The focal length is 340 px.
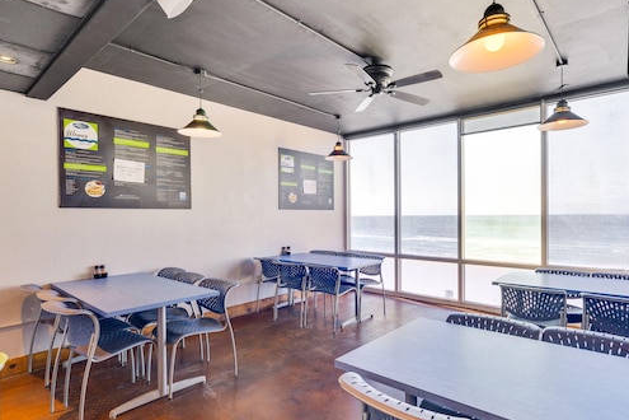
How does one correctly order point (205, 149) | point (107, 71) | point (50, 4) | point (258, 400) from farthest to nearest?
1. point (205, 149)
2. point (107, 71)
3. point (258, 400)
4. point (50, 4)

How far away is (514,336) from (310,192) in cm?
460

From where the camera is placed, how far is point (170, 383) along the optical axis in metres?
2.70

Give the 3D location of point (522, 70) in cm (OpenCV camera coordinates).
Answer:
(229, -152, 354)

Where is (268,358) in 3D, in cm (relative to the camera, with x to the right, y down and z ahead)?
(-45, 150, 339)

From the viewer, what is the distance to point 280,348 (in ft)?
12.0

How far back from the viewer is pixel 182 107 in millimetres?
4478

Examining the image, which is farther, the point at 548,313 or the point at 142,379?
the point at 142,379

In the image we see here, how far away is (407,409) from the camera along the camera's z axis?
99 cm

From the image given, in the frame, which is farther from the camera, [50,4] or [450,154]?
[450,154]

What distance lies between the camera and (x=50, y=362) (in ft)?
10.2

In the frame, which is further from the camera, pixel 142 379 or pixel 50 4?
pixel 142 379

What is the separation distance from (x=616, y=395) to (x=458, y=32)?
288 centimetres

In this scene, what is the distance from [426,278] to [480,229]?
3.99ft

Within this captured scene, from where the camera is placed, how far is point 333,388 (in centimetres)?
272

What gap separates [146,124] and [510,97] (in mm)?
4608

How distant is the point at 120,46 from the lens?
10.7 feet

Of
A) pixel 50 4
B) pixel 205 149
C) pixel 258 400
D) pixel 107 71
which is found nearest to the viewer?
pixel 50 4

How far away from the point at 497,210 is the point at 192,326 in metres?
4.21

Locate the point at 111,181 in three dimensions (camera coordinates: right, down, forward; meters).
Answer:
(-2.17, -0.30, 3.88)

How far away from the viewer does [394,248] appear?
233 inches

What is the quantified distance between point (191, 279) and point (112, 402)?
1196 mm

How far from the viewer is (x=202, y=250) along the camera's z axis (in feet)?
15.0
